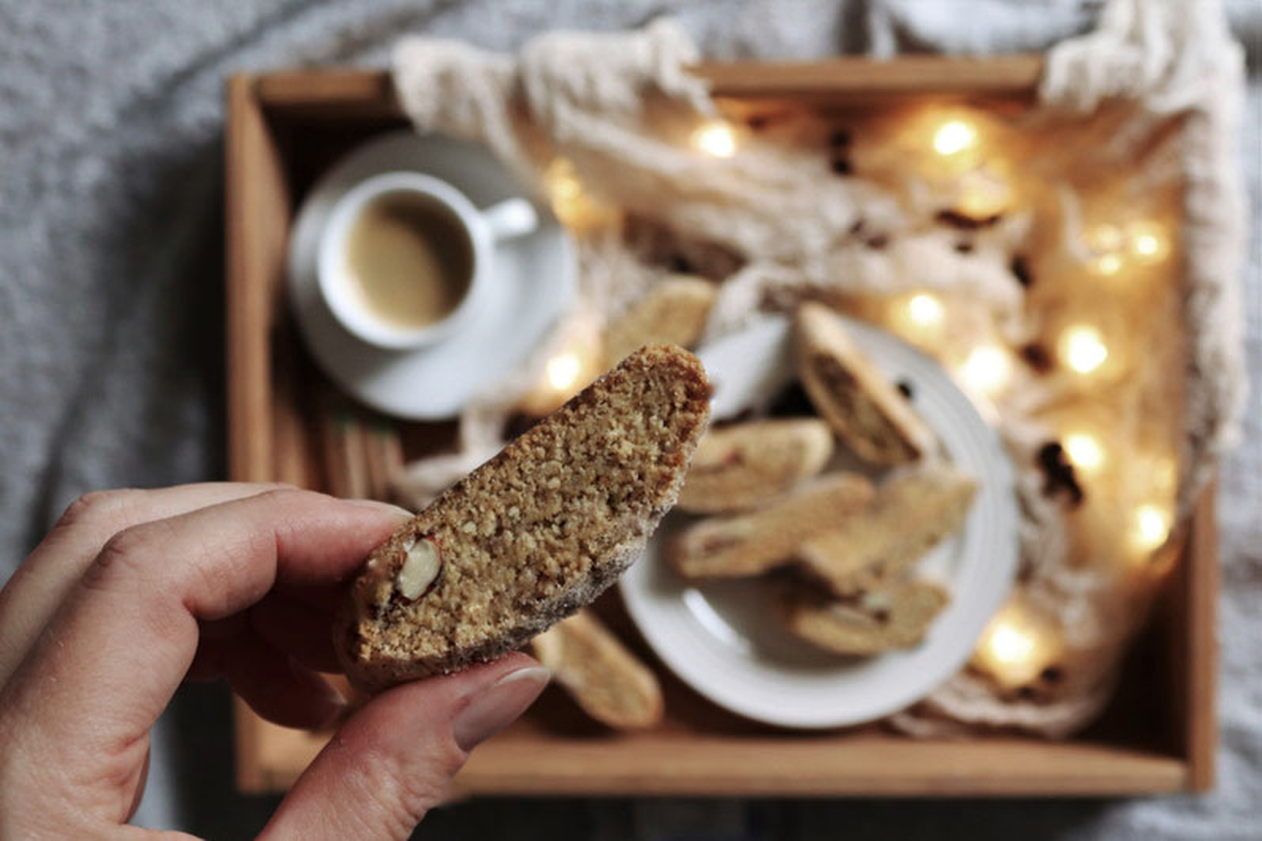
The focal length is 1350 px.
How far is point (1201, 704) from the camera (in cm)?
52.4
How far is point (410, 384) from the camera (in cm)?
54.6
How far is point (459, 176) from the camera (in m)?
0.548
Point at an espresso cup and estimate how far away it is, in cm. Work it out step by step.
Pixel: (412, 257)
Edge pixels: (322, 295), (532, 206)
Size in pixels = √((532 − 322)² + (295 − 206)²) = 228 px
Real size ≈ 9.1 cm
Distance = focal length × real size ÷ size in pixels = 1350 × 9.1 ÷ 228 = 53.9 cm
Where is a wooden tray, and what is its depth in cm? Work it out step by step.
Pixel: (694, 730)
Edge pixels: (227, 232), (1208, 786)
Size in pixels = √((1208 − 227)² + (786 − 232)²) = 1127 px
Real size ≈ 44.4 cm
Distance = focal length × real size ÷ size in pixels = 1350 × 44.4 ÷ 1127 = 53.2 cm
